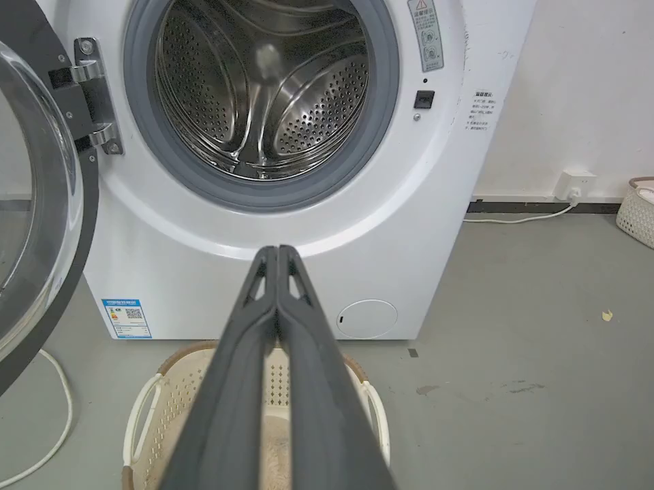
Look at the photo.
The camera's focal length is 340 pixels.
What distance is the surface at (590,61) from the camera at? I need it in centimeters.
Looks like 93.2 centimeters.
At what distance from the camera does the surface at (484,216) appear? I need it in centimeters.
It's roughly 115.8 centimeters from the lens.
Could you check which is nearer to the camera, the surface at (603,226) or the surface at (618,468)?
The surface at (618,468), it seems.
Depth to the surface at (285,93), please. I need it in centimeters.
I'd say 74.0 centimeters.
